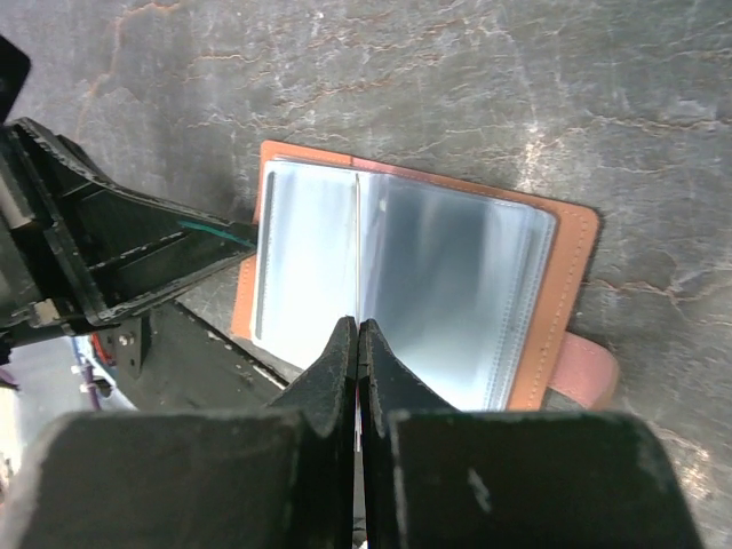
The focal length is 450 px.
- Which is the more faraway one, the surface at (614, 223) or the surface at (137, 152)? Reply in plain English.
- The surface at (137, 152) is further.
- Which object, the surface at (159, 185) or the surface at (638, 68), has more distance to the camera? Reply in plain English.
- The more distant is the surface at (159, 185).
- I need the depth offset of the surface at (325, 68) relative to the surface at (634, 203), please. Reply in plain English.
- Close to 6.4 cm.
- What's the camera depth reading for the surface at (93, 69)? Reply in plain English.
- Approximately 33.3 cm.
